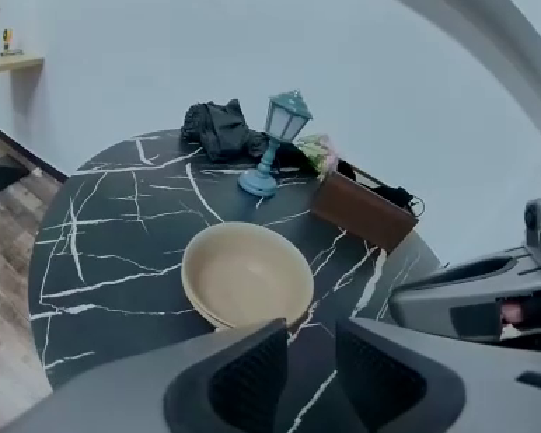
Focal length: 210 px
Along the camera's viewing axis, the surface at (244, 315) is 7.7 inches out.
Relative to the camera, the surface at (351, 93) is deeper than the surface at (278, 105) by 10.4 inches.
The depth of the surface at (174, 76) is 25.8 inches.
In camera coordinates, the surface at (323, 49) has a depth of 20.6 inches.
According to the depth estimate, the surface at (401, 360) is 1.8 inches from the camera.
